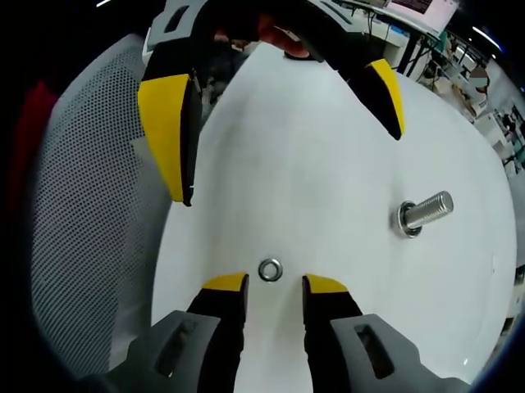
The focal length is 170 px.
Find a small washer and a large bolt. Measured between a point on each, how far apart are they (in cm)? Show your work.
Small washer: at (271, 278), depth ≈ 13.1 cm
Large bolt: at (413, 216), depth ≈ 11.3 cm
Offset across the image ≈ 13.3 cm
Depth offset = 13.1 − 11.3 = 1.8 cm
Straight-line distance = √(offset across the image² + depth offset²) = √(13.3² + 1.8²) = 13.4 cm
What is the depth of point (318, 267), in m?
0.133
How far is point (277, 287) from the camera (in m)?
0.129
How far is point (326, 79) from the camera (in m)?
0.225
